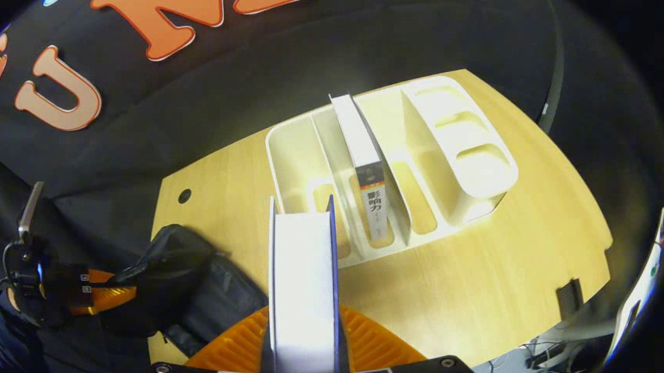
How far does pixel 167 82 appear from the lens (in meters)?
0.434

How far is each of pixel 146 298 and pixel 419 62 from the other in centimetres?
88.5

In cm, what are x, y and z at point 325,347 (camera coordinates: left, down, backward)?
(0.0, 8.6, -9.6)

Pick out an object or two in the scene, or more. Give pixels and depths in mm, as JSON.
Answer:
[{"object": "book", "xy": [302, 309], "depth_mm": 107}, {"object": "bookshelf", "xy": [458, 153], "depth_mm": 330}]

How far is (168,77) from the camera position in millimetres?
424

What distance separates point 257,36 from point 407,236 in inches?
20.53

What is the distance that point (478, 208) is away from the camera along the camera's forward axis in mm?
336

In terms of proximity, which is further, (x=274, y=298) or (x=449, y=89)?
(x=449, y=89)

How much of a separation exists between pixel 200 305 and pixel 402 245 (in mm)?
454

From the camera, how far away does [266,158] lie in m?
0.653

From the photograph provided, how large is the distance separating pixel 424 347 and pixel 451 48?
0.782 metres

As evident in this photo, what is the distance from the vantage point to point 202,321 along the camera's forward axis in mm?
418

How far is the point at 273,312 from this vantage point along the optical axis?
0.105 m

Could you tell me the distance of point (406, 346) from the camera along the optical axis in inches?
3.33

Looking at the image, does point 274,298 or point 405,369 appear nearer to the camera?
point 405,369

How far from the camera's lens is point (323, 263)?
0.121 m

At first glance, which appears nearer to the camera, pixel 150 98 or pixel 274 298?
pixel 274 298

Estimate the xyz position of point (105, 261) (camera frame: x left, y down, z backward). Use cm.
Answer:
(83.5, 30.3, -59.8)
